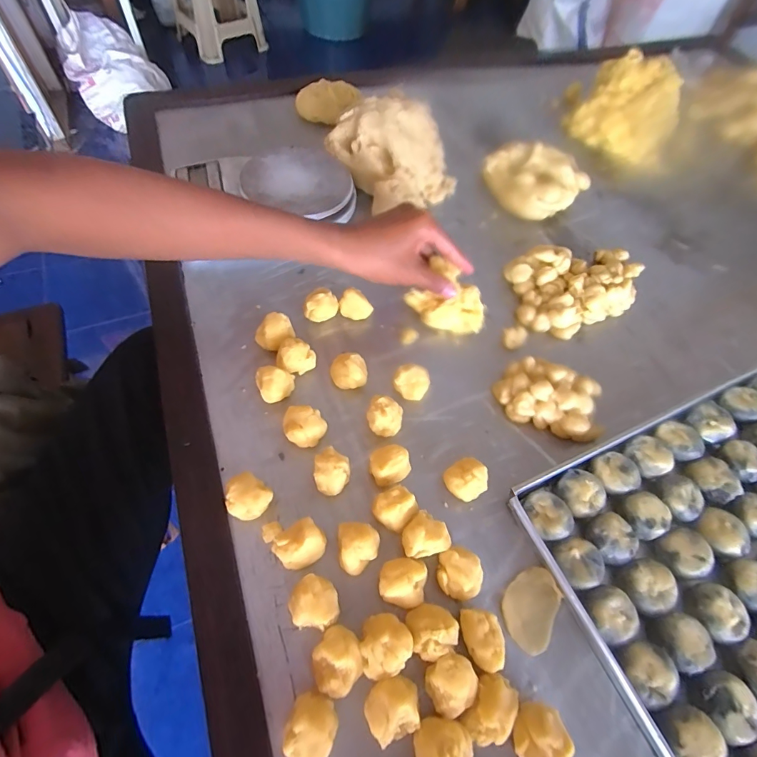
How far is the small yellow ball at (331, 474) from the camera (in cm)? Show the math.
Edge pixels: (331, 446), (331, 496)
Actual size ≈ 4.2 cm
Size in the image = 496 − 446 = 50 px
Focal length ≈ 420 px
Distance from the camera = focal length × actual size / size in the image = 420 × 4.2 / 50 = 35.3 cm
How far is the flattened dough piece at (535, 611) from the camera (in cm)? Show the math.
Edge pixels: (543, 567), (520, 648)
Actual size ≈ 6.5 cm
Size in the image = √((543 − 520)² + (648 − 567)²) = 84 px
Distance from the camera = focal length × actual size / size in the image = 420 × 6.5 / 84 = 32.5 cm
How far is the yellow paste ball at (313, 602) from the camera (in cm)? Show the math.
Edge pixels: (313, 573), (314, 628)
Actual size ≈ 3.9 cm
Size in the image = √((314 − 313)² + (628 − 573)²) = 55 px
Distance from the camera = focal length × actual size / size in the image = 420 × 3.9 / 55 = 29.8 cm
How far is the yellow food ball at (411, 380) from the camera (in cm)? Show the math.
Edge pixels: (392, 382), (430, 382)
Actual size ≈ 3.6 cm
Size in the image = 430 − 392 = 38 px
Distance from the camera = focal length × actual size / size in the image = 420 × 3.6 / 38 = 39.8 cm
